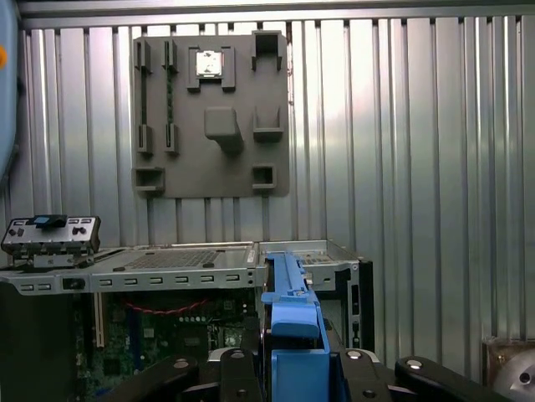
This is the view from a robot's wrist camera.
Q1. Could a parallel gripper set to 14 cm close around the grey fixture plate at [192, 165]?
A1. no

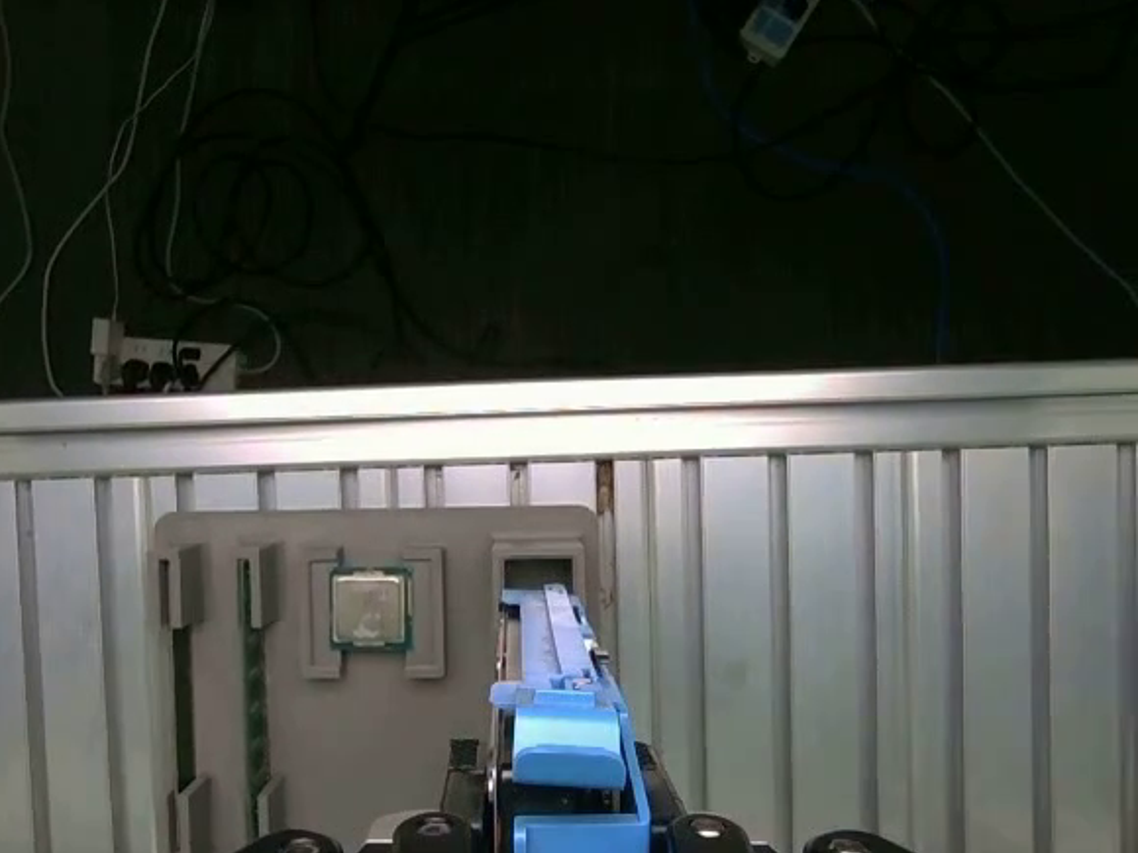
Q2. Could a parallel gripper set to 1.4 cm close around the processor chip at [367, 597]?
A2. no

